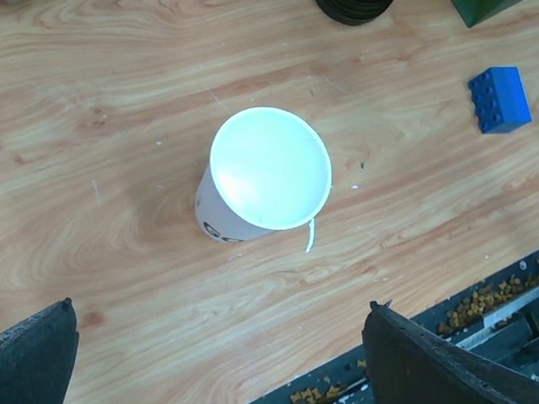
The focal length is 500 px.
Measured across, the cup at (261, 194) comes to 9.1 cm.
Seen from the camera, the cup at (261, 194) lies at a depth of 34.0 cm.
